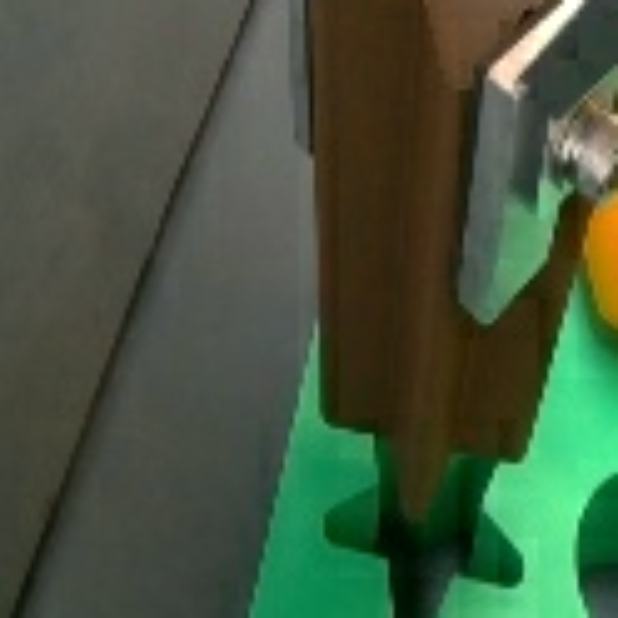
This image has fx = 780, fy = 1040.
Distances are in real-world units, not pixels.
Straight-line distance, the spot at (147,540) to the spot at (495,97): 8.1 inches.
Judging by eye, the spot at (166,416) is 11.9 inches from the camera.
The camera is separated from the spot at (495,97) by 4.2 inches.
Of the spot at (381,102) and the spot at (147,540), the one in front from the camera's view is the spot at (381,102).
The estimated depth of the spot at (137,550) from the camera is 10.9 inches.
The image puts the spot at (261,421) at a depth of 11.8 inches.
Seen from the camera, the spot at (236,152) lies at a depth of 14.7 inches.
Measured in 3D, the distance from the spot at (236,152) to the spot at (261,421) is 4.5 inches.
